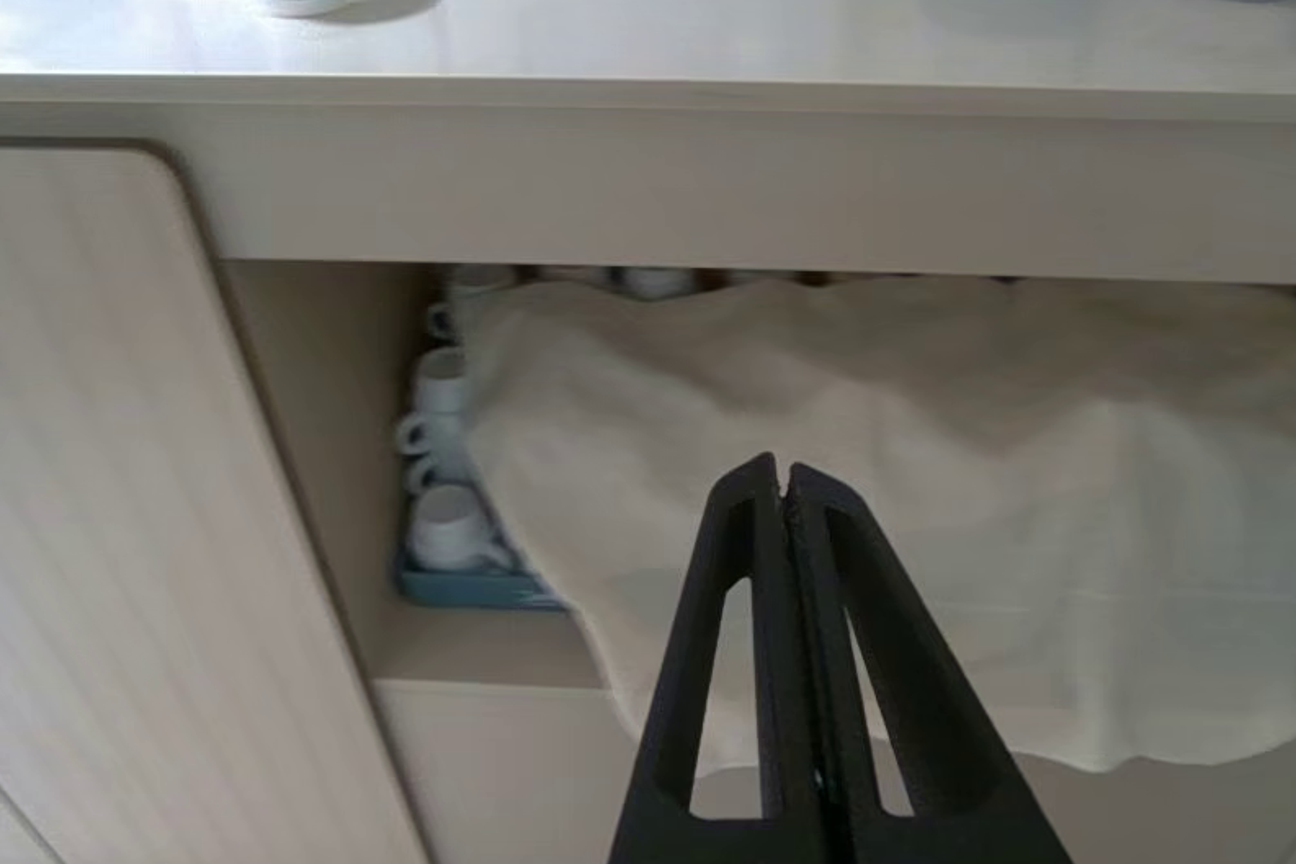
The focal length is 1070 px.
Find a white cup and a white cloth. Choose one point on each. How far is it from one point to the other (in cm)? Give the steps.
White cup: pixel (453, 543), depth ≈ 90.7 cm
White cloth: pixel (1085, 433), depth ≈ 79.0 cm
Offset in the image plane ≈ 50.3 cm
Depth offset = 90.7 − 79.0 = 11.7 cm
Straight-line distance = √(offset in the image plane² + depth offset²) = √(50.3² + 11.7²) = 51.6 cm
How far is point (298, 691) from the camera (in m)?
0.881
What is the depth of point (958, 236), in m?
0.572
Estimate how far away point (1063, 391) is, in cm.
79.9
